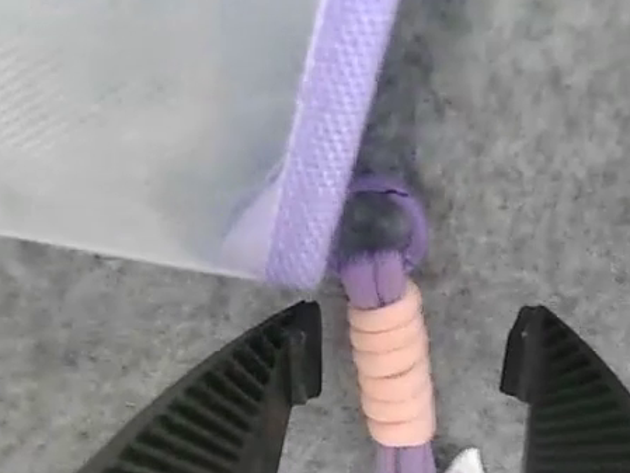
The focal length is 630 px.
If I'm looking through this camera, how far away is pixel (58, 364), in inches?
The depth is 5.8 inches.
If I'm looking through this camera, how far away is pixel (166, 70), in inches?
The depth is 4.8 inches.
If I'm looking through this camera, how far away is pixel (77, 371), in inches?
The depth is 5.8 inches.
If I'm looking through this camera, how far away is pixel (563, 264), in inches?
The depth is 5.7 inches.
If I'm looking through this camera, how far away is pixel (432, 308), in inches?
The depth is 5.8 inches.
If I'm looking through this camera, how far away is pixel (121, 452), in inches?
The depth is 3.6 inches.
